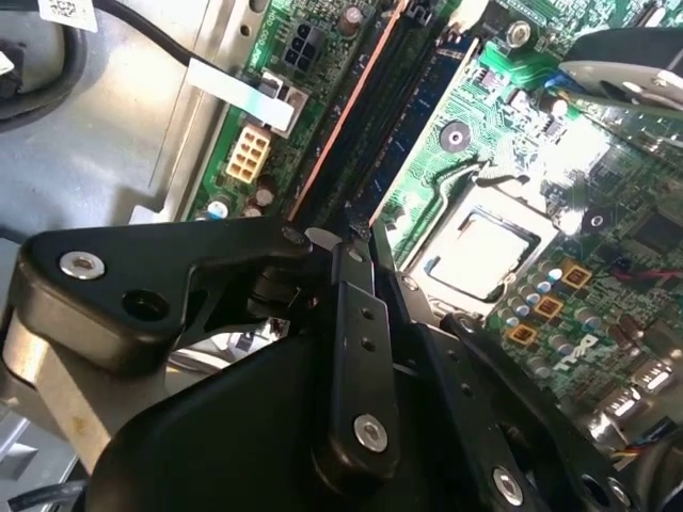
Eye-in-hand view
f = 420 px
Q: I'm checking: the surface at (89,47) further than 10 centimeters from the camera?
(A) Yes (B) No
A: (A)
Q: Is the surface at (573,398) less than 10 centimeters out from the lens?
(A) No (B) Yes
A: (A)
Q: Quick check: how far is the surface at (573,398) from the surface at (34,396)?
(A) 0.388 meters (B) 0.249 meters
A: (B)
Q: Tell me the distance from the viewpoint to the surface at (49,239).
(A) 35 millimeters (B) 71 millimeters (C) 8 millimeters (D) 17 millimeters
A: (B)
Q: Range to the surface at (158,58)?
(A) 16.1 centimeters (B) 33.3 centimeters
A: (A)
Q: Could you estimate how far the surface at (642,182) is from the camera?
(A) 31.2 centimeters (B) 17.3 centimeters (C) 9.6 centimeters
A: (B)
